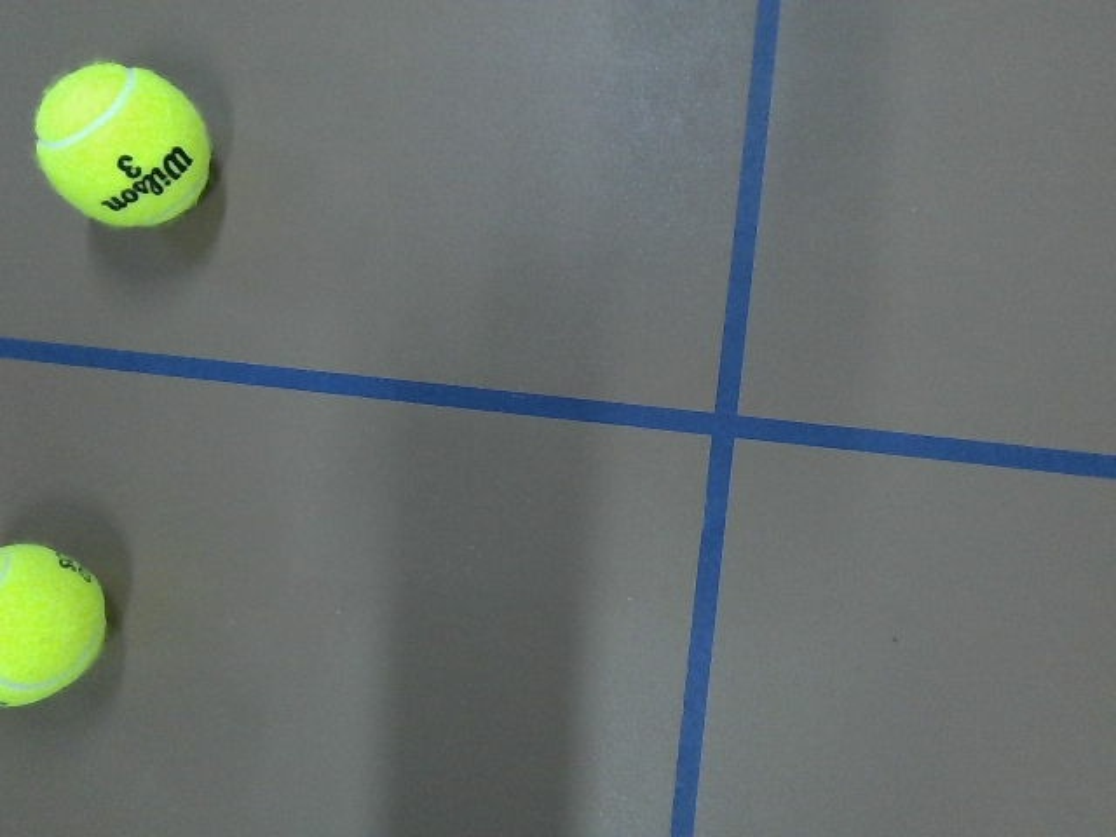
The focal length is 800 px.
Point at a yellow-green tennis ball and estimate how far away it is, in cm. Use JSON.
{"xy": [122, 149], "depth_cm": 33.2}
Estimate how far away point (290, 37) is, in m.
0.389
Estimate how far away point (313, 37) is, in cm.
38.8
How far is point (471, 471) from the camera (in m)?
0.373
